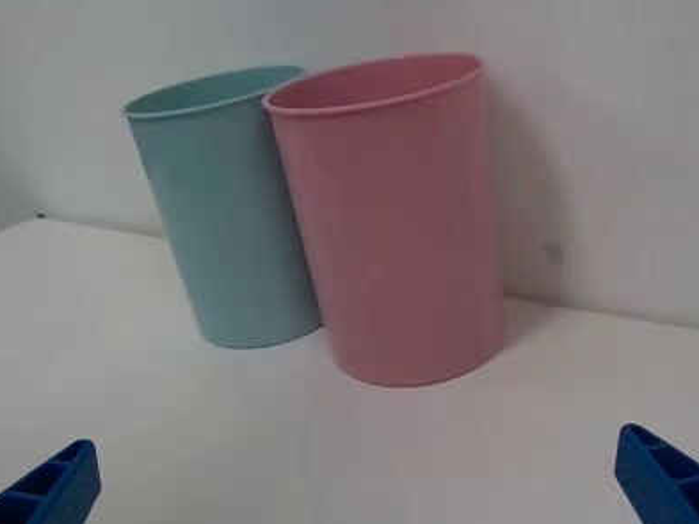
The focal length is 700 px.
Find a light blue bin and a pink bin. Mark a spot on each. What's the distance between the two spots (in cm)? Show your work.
Light blue bin: pixel (228, 208), depth ≈ 57.0 cm
Pink bin: pixel (397, 215), depth ≈ 47.6 cm
Offset in the image plane ≈ 13.2 cm
Depth offset = 57.0 - 47.6 = 9.4 cm
Straight-line distance = √(offset in the image plane² + depth offset²) = √(13.2² + 9.4²) = 16.2 cm
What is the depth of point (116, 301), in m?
0.780
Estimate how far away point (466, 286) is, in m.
0.512
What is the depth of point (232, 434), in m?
0.521
